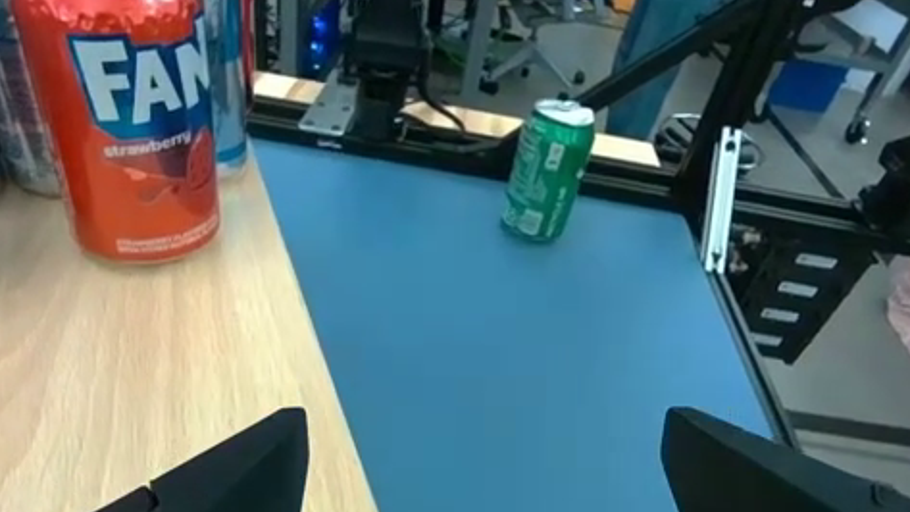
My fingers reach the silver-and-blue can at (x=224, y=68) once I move 112 mm to the left, 71 mm up and 233 mm forward.
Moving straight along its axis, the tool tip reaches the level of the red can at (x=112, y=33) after 138 mm.
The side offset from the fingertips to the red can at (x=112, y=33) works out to 120 mm to the left.
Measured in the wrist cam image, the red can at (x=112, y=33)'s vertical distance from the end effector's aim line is 78 mm up.
